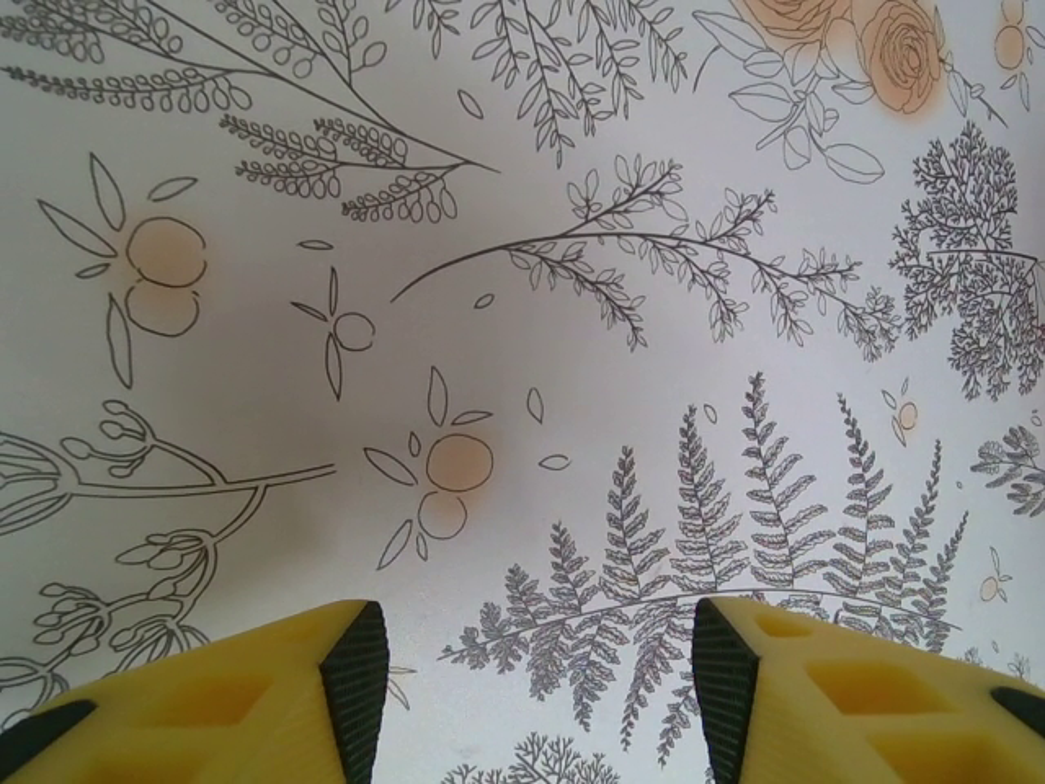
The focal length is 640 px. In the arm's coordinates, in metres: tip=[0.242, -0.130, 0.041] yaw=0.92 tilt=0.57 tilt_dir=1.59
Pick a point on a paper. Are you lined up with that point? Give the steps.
Paper: at (531, 325)
Spot straight below the gripper: (468, 560)
Offset right in the image ≈ 0.014 m
Offset up in the image ≈ 0.043 m
Image right, in the arm's axes = (cos(yaw), sin(yaw)) = (cos(0.92), sin(0.92)) = (0.606, 0.796)
Image up, in the arm's axes = (-sin(yaw), cos(yaw)) = (-0.796, 0.606)
Move = offset right × image right + offset up × image up = 0.014 × (0.606, 0.796) + 0.043 × (-0.796, 0.606) = (-0.026, 0.037) m
New position = tip + move = (0.242, -0.130) + (-0.026, 0.037) = (0.216, -0.093) m
Distance to move = √((-0.026)² + 0.037²) = 0.045 m
Lined up (within 0.02 m)? 0.045 ≥ 0.02, so no
